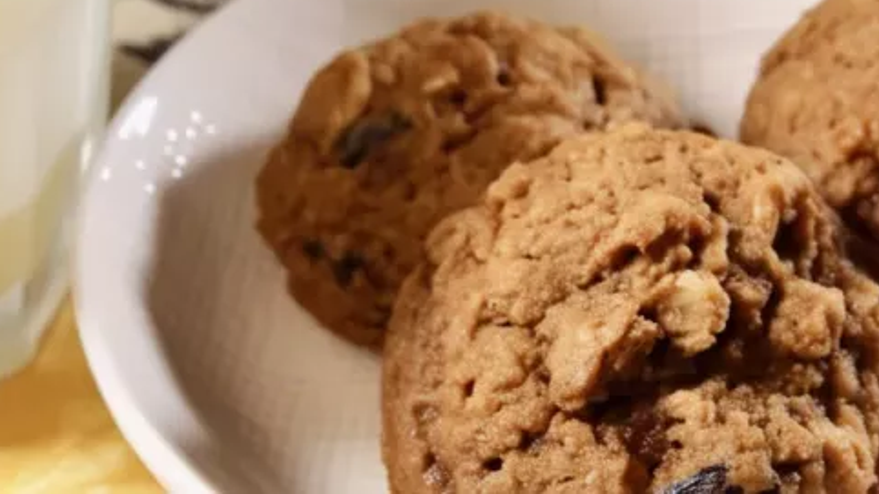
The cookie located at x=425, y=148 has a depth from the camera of 0.331 metres.
